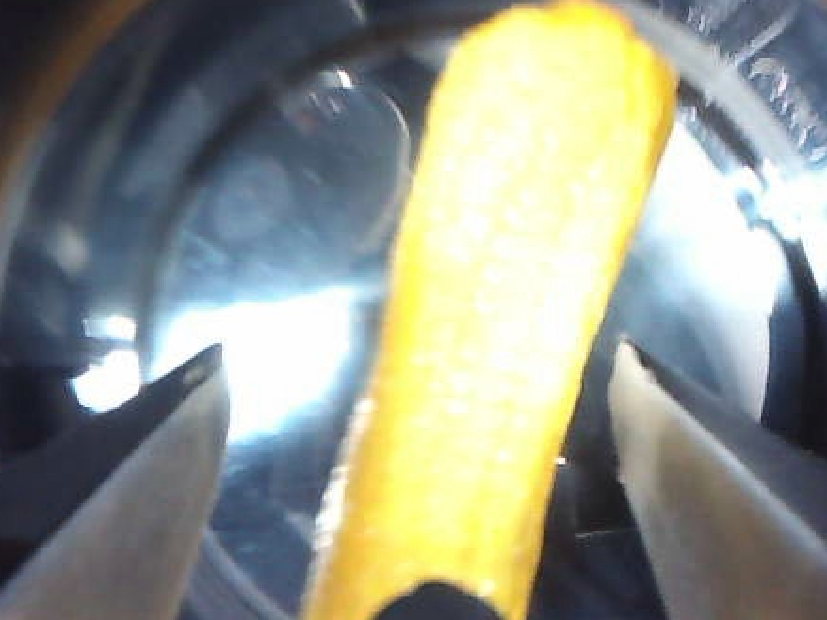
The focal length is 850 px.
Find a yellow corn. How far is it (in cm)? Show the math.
Pixel: (532, 317)
Opposite edges: (384, 308), (585, 367)
Apparent size = √((585 - 384)² + (367 - 308)²) = 209 px
Physical size ≈ 3.1 cm
Depth = focal length · physical size / apparent size = 850 · 3.1 / 209 = 12.6 cm
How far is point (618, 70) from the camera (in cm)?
12.5
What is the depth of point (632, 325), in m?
0.175
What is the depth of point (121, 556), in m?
0.094
